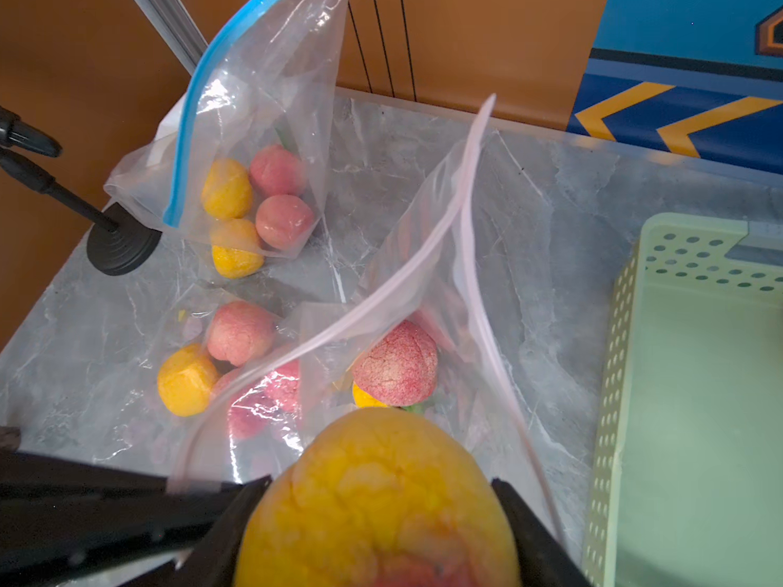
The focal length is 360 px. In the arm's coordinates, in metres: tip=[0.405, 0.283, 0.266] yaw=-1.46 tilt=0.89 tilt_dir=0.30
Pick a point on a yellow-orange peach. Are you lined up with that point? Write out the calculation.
Yellow-orange peach: pixel (378, 528)
Going straight down, the gripper lands at: (381, 502)
Error right in the image ≈ 0.005 m
Error up in the image ≈ -0.002 m
Image right, in the arm's axes = (cos(yaw), sin(yaw)) = (cos(-1.46), sin(-1.46)) = (0.111, -0.994)
Image up, in the arm's axes = (-sin(yaw), cos(yaw)) = (0.994, 0.111)
Move = error right × image right + error up × image up = 0.005 × (0.111, -0.994) + (-0.002) × (0.994, 0.111) = (-0.001, -0.005) m
Target = tip + move = (0.405, 0.283) + (-0.001, -0.005) = (0.404, 0.278) m
Length of the move = √((-0.001)² + (-0.005)²) = 0.005 m
Lined up (within 0.02 m)? 0.005 < 0.02, so yes
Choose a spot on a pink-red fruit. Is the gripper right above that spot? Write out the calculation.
Pink-red fruit: pixel (397, 364)
Going straight down, the gripper lands at: (381, 502)
Error right in the image ≈ -0.020 m, after correcting for the viewing angle (in raw pixels, the point is right of the landing spot)
Error up in the image ≈ 0.068 m
Image right, in the arm's axes = (cos(yaw), sin(yaw)) = (cos(-1.46), sin(-1.46)) = (0.111, -0.994)
Image up, in the arm's axes = (-sin(yaw), cos(yaw)) = (0.994, 0.111)
Move = error right × image right + error up × image up = -0.020 × (0.111, -0.994) + 0.068 × (0.994, 0.111) = (0.065, 0.027) m
Target = tip + move = (0.405, 0.283) + (0.065, 0.027) = (0.470, 0.310) m
Length of the move = √(0.065² + 0.027²) = 0.070 m
Lined up (within 0.02 m)? 0.070 ≥ 0.02, so no
